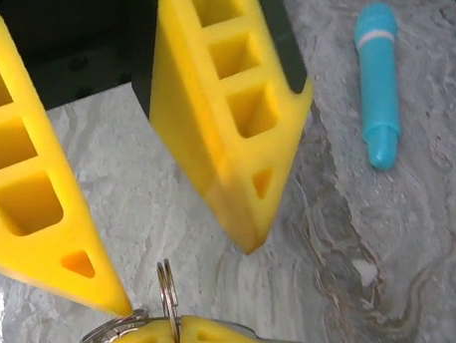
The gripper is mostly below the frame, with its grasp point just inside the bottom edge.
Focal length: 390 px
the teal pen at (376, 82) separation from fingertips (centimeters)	38.4
